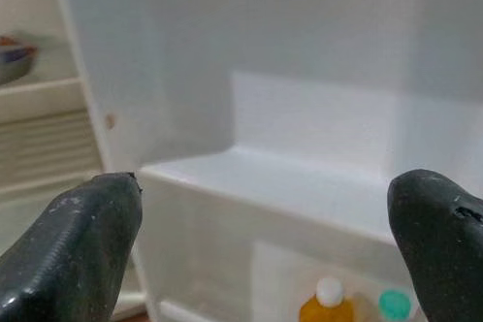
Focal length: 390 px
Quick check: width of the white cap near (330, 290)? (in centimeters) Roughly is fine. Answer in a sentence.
The breadth of the white cap near (330, 290) is about 3 cm.

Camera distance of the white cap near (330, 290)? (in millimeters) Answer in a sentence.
Seen from the camera, the white cap near (330, 290) lies at a depth of 474 mm.

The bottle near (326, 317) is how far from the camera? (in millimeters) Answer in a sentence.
The camera sees the bottle near (326, 317) at a depth of 482 mm.

